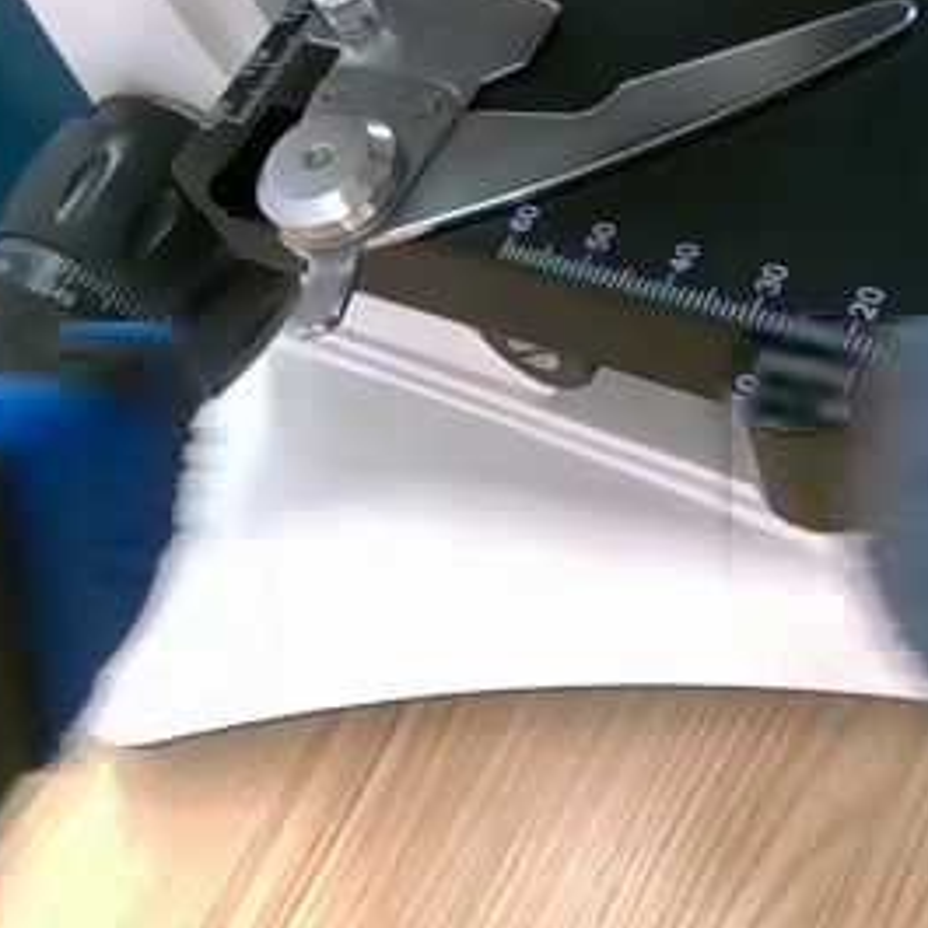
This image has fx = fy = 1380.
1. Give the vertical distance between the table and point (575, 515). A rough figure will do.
roughly 6 centimeters
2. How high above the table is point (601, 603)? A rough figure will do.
roughly 5 centimeters
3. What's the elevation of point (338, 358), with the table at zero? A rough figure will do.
roughly 7 centimeters
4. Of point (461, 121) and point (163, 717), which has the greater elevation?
point (461, 121)
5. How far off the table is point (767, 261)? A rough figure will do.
roughly 18 centimeters
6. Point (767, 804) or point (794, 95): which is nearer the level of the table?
point (767, 804)
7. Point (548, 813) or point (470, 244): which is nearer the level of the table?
point (548, 813)
